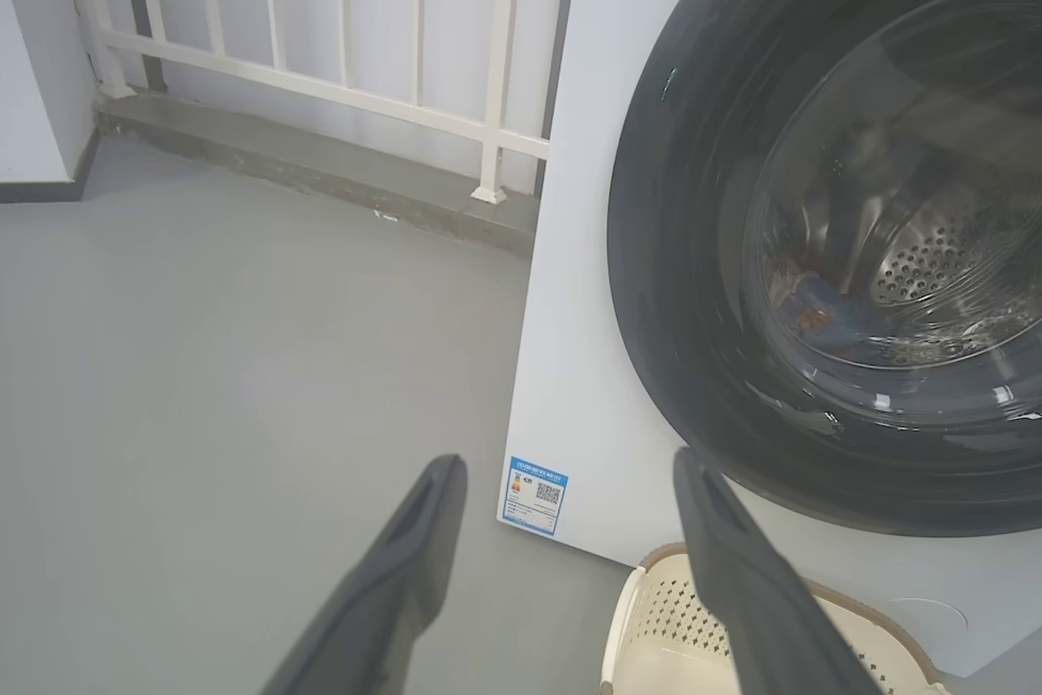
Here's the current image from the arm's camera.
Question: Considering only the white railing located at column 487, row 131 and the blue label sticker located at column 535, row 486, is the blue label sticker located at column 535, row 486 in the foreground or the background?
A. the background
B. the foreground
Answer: B

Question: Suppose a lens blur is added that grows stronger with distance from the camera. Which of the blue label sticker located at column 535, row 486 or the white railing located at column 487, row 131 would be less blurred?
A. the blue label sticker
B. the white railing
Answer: A

